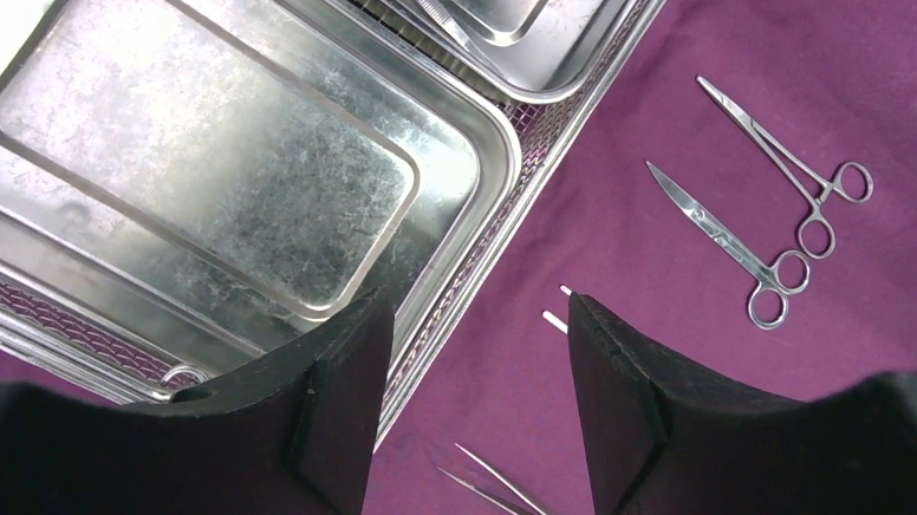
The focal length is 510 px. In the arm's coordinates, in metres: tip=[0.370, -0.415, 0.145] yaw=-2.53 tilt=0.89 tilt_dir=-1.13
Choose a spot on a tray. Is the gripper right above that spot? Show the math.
Tray: pixel (248, 168)
Where the gripper would land: (447, 282)
Gap right in the image ≈ -0.088 m
Gap up in the image ≈ 0.052 m
Image right, in the arm's axes = (cos(yaw), sin(yaw)) = (cos(-2.53), sin(-2.53)) = (-0.819, -0.574)
Image up, in the arm's axes = (-sin(yaw), cos(yaw)) = (0.574, -0.819)
Move = gap right × image right + gap up × image up = -0.088 × (-0.819, -0.574) + 0.052 × (0.574, -0.819) = (0.102, 0.008) m
Goal = tip + move = (0.370, -0.415) + (0.102, 0.008) = (0.472, -0.407) m
Distance to move = √(0.102² + 0.008²) = 0.102 m
Lined up (within 0.02 m)? 0.102 ≥ 0.02, so no
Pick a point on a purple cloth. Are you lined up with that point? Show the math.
Purple cloth: pixel (836, 38)
Where the gripper would land: (447, 282)
Gap right in the image ≈ 0.249 m
Gap up in the image ≈ 0.143 m
Image right, in the arm's axes = (cos(yaw), sin(yaw)) = (cos(-2.53), sin(-2.53)) = (-0.819, -0.574)
Image up, in the arm's axes = (-sin(yaw), cos(yaw)) = (0.574, -0.819)
Move = gap right × image right + gap up × image up = 0.249 × (-0.819, -0.574) + 0.143 × (0.574, -0.819) = (-0.122, -0.260) m
Goal = tip + move = (0.370, -0.415) + (-0.122, -0.260) = (0.248, -0.675) m
Distance to move = √((-0.122)² + (-0.260)²) = 0.287 m
Lined up (within 0.02 m)? 0.287 ≥ 0.02, so no
